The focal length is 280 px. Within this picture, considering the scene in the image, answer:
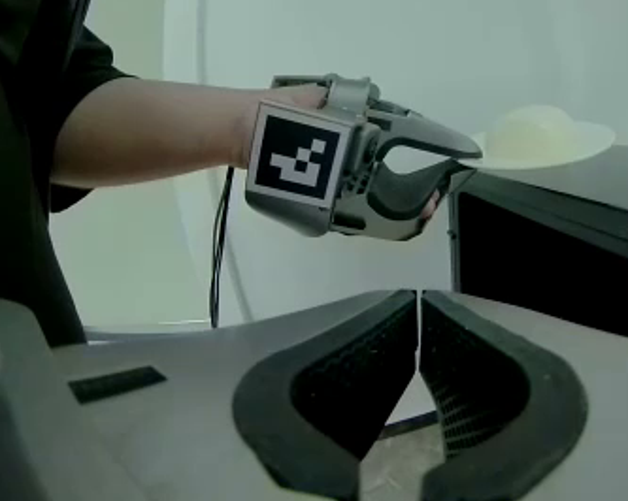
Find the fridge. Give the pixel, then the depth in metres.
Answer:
(621,228), 0.113 metres

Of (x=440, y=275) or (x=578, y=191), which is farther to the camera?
(x=440, y=275)

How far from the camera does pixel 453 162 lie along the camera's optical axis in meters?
0.211

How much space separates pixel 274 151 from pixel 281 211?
0.037 meters

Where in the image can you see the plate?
[593, 138]

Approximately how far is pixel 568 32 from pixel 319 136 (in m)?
0.834

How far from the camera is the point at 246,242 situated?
789mm

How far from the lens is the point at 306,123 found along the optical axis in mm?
145

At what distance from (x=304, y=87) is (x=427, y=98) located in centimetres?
55.3

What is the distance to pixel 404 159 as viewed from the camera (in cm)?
66.5

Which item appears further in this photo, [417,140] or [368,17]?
[368,17]

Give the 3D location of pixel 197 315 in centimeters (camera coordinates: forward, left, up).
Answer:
(95.5, 36.4, -20.8)

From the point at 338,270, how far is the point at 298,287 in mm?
118

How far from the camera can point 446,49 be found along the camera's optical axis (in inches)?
21.63

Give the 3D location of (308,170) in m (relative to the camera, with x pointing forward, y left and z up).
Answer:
(0.158, 0.004, 0.043)

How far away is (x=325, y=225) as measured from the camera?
17.6 cm

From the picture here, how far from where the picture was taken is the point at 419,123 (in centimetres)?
19.6

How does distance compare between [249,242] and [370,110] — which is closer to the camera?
[370,110]

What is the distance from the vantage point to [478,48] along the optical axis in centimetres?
53.4
